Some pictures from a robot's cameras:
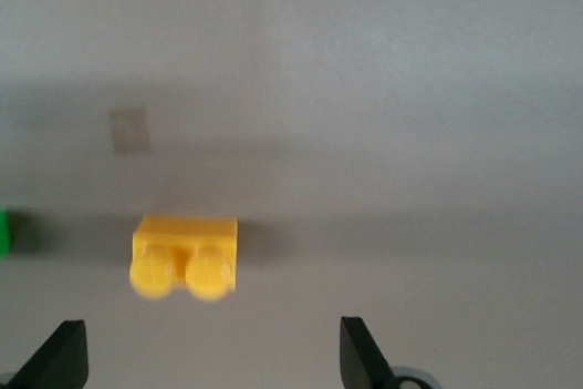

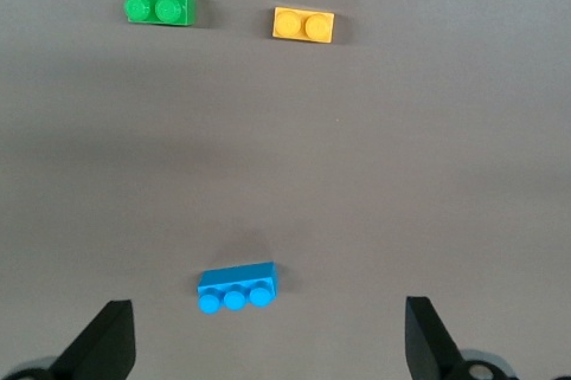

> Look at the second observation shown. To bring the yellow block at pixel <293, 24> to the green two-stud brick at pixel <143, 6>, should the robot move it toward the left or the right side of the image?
Left.
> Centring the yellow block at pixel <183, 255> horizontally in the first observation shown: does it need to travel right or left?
Right.
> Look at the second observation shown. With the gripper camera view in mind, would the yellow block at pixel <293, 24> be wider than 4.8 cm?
No.
